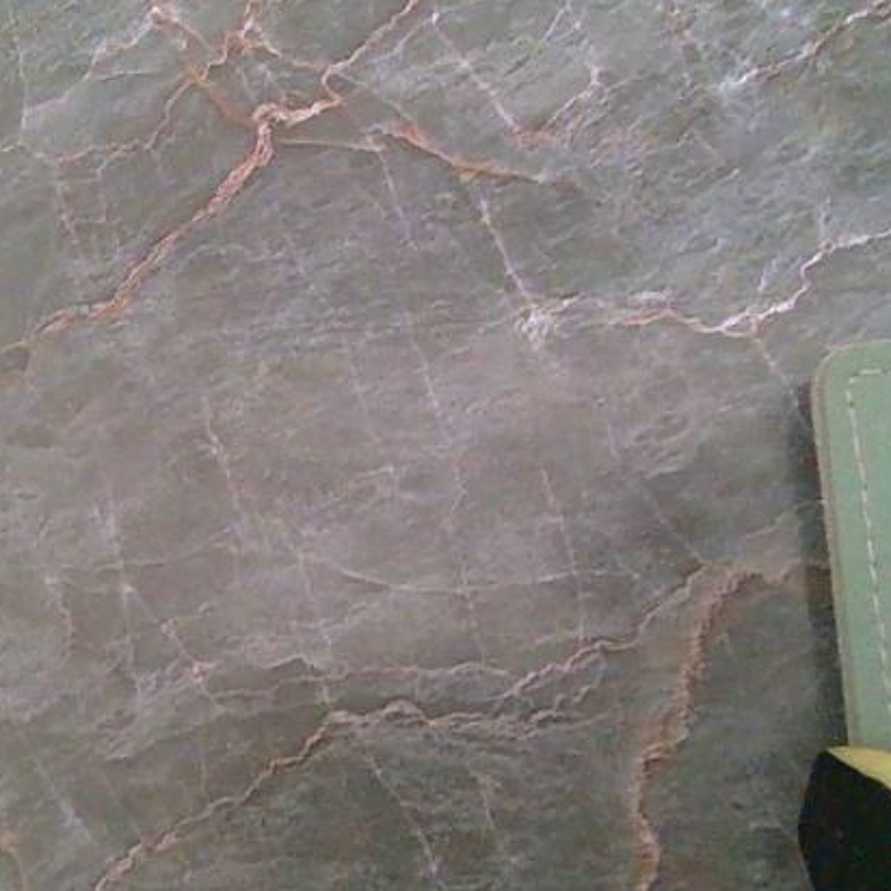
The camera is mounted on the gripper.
Q: lateral offset of the green cover at (881, 392) from the end effector's fingertips. Give it in inches. Tell me briefly. -> Should be 2.3 inches right.
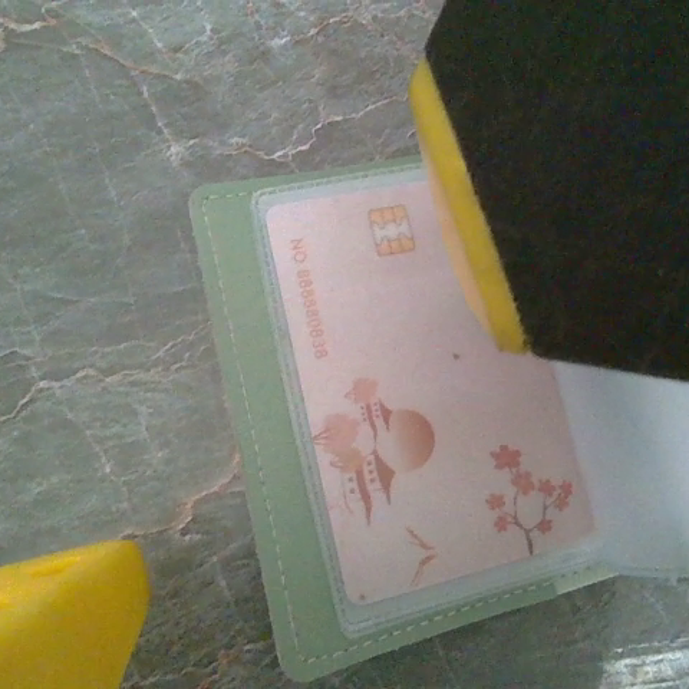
Q: lateral offset of the wallet from the end effector's fingertips. Give it in inches. Tell me briefly. -> Should be 0.2 inches right.
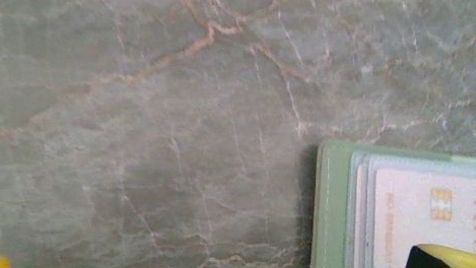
Q: lateral offset of the pale pink credit card at (453, 211) from the end effector's fingertips. Give it in inches. Tell me briefly. -> Should be 3.7 inches right.
